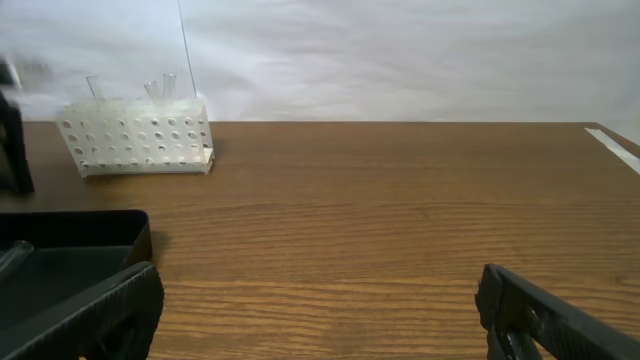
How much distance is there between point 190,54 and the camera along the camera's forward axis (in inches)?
22.13

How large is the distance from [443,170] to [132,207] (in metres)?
0.43

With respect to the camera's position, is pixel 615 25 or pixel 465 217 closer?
pixel 465 217

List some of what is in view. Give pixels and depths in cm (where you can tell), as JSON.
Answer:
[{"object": "blurred tube", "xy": [12, 256]}, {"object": "white wall", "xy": [401, 60], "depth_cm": 56.8}, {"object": "rack", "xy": [135, 135], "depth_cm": 43.4}]

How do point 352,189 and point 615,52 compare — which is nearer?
point 352,189

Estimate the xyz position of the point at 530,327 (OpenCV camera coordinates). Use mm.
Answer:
(48, 33, 74)

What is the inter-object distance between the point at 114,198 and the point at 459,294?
41.9 cm

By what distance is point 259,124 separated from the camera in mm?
615

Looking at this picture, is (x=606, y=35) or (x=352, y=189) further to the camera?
(x=606, y=35)

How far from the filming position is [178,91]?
59.7 centimetres

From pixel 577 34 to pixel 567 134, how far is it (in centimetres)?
17.0

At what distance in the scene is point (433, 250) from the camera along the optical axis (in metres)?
0.35

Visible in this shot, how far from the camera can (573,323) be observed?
65 millimetres

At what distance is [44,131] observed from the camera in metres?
0.58

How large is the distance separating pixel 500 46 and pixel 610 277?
1.326ft

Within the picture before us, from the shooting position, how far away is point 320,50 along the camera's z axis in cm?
55.8

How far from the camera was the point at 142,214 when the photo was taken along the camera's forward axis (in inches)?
12.72

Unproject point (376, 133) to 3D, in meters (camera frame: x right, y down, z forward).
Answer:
(0.105, -0.090, 0.591)
